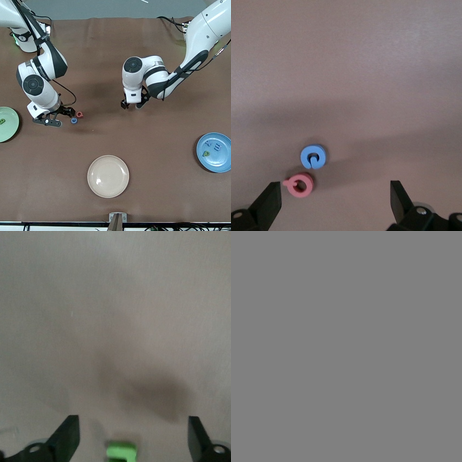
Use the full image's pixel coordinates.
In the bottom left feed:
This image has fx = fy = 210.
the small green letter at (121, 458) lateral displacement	Left: 0.4 inches.
